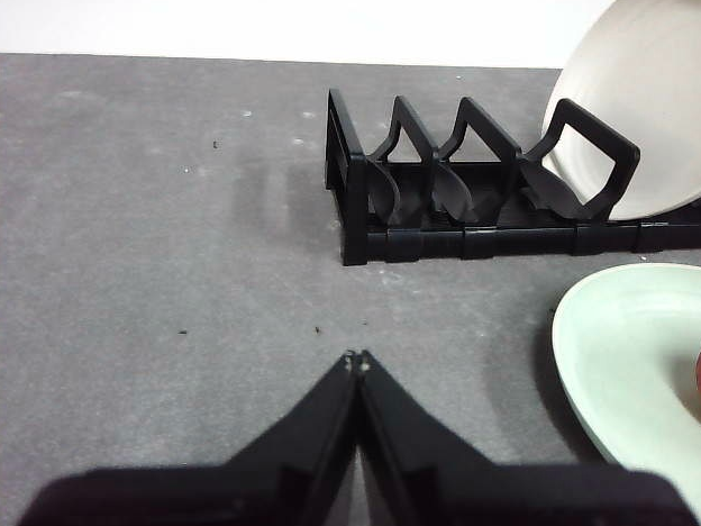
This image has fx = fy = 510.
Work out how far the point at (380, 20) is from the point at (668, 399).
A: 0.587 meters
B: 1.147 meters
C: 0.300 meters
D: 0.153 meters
A: 0.587 meters
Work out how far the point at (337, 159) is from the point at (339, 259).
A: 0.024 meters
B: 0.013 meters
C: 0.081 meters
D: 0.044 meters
C: 0.081 meters
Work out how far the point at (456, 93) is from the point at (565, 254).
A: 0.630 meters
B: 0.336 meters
B: 0.336 meters
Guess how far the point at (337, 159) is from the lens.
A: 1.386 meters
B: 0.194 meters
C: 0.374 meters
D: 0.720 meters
C: 0.374 meters
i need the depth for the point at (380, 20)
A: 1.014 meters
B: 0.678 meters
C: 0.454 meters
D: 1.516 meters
B: 0.678 meters
